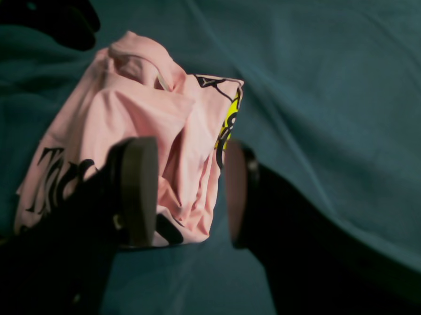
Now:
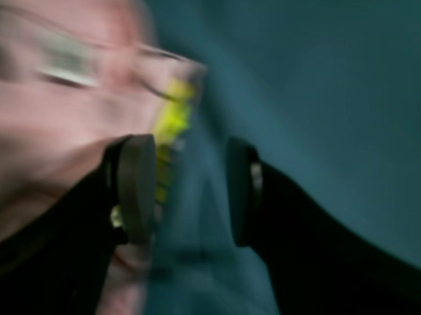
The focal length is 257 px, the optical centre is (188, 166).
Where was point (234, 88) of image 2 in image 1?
[288, 86]
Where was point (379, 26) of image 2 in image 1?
[362, 58]
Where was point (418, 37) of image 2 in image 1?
[382, 62]
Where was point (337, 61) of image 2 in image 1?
[344, 72]
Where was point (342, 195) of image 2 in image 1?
[359, 132]
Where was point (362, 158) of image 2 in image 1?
[366, 114]
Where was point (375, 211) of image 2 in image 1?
[379, 139]
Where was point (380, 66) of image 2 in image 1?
[366, 73]
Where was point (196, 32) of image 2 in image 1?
[265, 62]
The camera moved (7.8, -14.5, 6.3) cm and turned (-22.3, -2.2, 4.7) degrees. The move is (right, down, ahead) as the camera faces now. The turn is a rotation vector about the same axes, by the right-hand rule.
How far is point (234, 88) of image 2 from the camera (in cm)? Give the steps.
Same point in image 1: (288, 86)
Lens distortion: small
With the camera's turn undone = (288, 86) rotated by (22.3, 2.2, -4.7) degrees = (313, -61)
Parallax in y = -61 - 88 = -149 px
Pixels from centre = -61 - 166 = -227 px
Depth = (focal length * move down - pixels from centre * move ahead) / parallax = (257 * (-14.5) - (-227) * 6.3) / (-149) = (-3726.5 - (-1430.1)) / (-149) = -2296.4 / (-149) = 15.4 cm
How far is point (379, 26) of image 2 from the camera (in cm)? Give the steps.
Same point in image 1: (362, 58)
Lens distortion: small
With the camera's turn undone = (362, 58) rotated by (22.3, 2.2, -4.7) degrees = (420, -122)
Parallax in y = -122 - 26 = -148 px
Pixels from centre = -122 - 166 = -288 px
Depth = (focal length * move down - pixels from centre * move ahead) / parallax = (257 * (-14.5) - (-288) * 6.3) / (-148) = (-3726.5 - (-1814.4)) / (-148) = -1912.1 / (-148) = 12.9 cm
